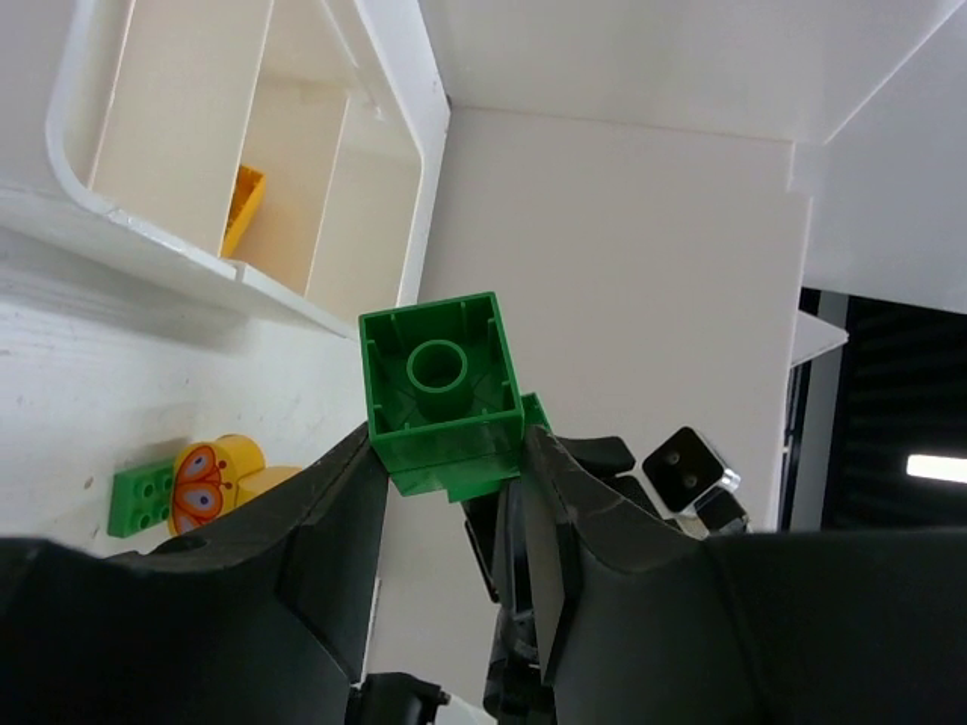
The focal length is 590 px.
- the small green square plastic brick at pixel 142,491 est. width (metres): 0.031
